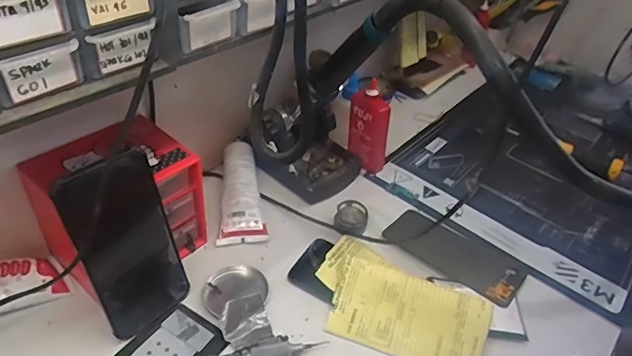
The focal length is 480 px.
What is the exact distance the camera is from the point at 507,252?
0.557 meters

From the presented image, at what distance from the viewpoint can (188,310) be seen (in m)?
0.471

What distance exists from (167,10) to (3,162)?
0.724ft

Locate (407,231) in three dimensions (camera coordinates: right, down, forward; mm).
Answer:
(108, 63, 567)

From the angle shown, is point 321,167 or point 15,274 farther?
point 321,167

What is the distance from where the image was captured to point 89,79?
0.323 meters

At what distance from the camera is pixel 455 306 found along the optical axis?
17.84 inches

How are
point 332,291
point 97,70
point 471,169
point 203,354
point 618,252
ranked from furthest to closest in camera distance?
point 471,169
point 618,252
point 332,291
point 203,354
point 97,70

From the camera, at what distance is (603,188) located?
0.350m

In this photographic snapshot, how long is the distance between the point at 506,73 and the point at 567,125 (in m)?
0.501

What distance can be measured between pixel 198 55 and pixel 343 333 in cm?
28.4

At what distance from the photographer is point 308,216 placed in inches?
22.39

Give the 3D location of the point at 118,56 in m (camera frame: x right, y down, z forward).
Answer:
(-0.133, -0.082, 0.328)

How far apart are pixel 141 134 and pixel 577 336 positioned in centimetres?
47.9

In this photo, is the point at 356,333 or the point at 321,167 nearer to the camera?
the point at 356,333

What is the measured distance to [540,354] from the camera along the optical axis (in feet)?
1.499

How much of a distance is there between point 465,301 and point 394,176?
228 millimetres

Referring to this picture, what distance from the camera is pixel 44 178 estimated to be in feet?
1.470

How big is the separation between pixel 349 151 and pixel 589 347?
1.162 feet

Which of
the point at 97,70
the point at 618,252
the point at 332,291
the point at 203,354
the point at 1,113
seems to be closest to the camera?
the point at 1,113

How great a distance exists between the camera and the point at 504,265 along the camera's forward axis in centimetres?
53.5

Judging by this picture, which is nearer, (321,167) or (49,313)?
(49,313)

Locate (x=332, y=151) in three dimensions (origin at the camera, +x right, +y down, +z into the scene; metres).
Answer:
(0.022, -0.035, 0.650)
